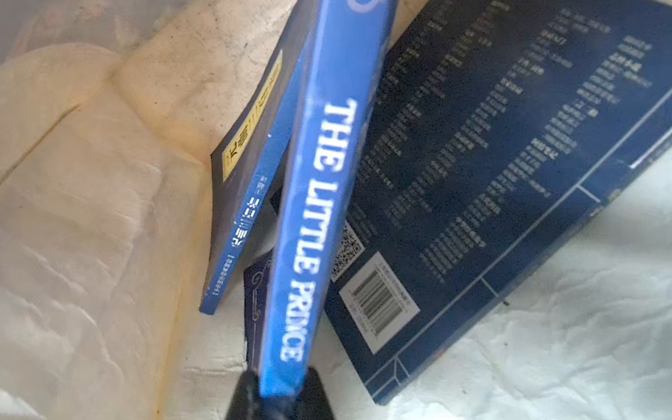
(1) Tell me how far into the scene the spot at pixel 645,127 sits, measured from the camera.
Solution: 0.165 m
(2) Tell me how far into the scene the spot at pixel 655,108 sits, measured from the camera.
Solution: 0.165 m
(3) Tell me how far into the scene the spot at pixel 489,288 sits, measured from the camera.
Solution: 0.187 m
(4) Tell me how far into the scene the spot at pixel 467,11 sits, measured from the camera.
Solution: 0.224 m
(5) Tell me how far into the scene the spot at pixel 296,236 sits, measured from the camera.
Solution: 0.067 m
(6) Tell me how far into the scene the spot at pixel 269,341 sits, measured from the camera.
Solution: 0.078 m
